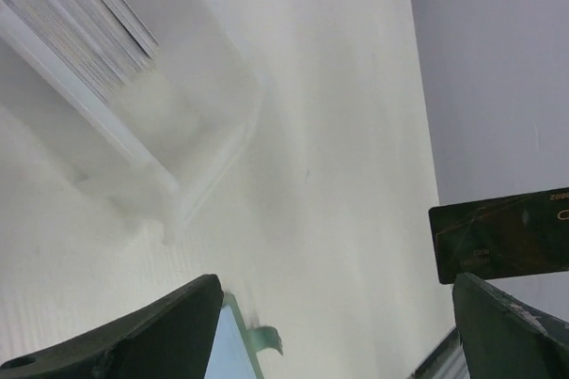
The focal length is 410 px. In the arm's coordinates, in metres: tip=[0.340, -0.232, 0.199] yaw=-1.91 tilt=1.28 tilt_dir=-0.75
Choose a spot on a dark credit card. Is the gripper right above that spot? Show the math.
Dark credit card: pixel (505, 237)
Spot straight below the gripper: (102, 291)
Error right in the picture ≈ 0.087 m
Error up in the picture ≈ 0.022 m
Picture right, in the arm's axes = (cos(yaw), sin(yaw)) = (cos(-1.91), sin(-1.91)) = (-0.333, -0.943)
Picture up, in the arm's axes = (-sin(yaw), cos(yaw)) = (0.943, -0.333)
Move = error right × picture right + error up × picture up = 0.087 × (-0.333, -0.943) + 0.022 × (0.943, -0.333) = (-0.008, -0.089) m
Goal = tip + move = (0.340, -0.232) + (-0.008, -0.089) = (0.332, -0.321) m
Length of the move = √((-0.008)² + (-0.089)²) = 0.089 m
Lined up (within 0.02 m)? 0.089 ≥ 0.02, so no
